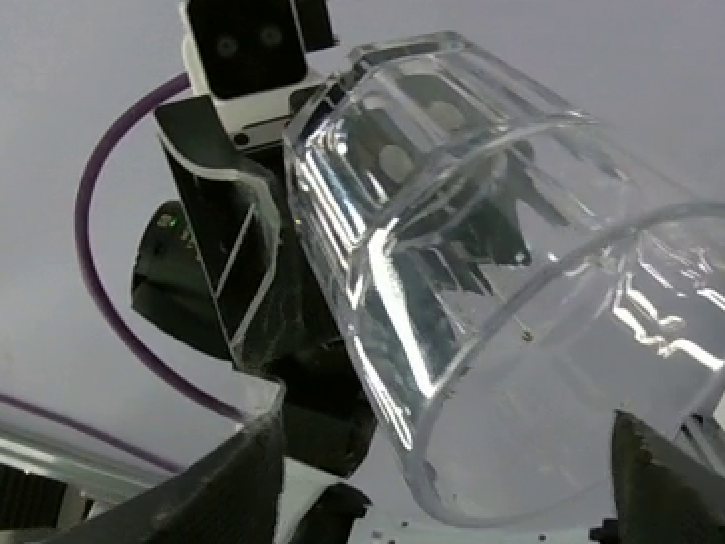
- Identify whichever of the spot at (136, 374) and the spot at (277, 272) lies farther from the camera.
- the spot at (136, 374)
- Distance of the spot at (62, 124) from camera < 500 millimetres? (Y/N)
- N
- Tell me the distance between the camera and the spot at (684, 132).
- 751 millimetres
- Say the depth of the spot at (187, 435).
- 889 millimetres
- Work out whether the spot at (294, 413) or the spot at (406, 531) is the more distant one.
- the spot at (406, 531)
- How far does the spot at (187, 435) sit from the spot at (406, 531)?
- 388 millimetres
